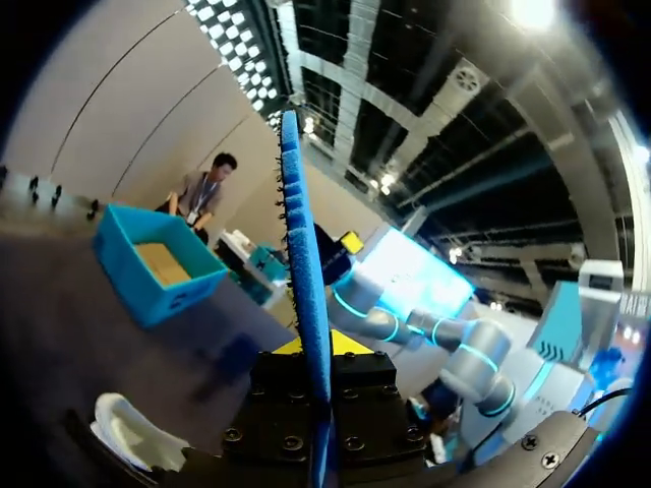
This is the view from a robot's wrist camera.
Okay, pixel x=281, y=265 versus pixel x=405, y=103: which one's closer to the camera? pixel x=281, y=265
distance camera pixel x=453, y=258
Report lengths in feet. 19 ft
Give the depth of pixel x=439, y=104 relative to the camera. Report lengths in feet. 8 ft
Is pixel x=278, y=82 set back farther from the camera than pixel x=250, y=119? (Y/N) Y
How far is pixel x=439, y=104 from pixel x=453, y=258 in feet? 15 ft
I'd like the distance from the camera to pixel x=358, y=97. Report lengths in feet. 12 ft
